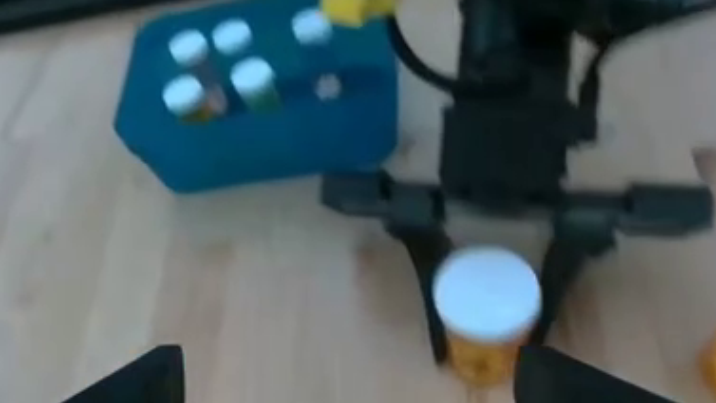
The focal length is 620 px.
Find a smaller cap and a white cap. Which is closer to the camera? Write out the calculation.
Smaller cap: pixel (230, 35), depth ≈ 42.4 cm
White cap: pixel (485, 287), depth ≈ 27.3 cm
Depths: 27.3 < 42.4
Closer to the camera: white cap
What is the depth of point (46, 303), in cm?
41.7
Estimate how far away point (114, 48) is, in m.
0.561
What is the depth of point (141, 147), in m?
0.395
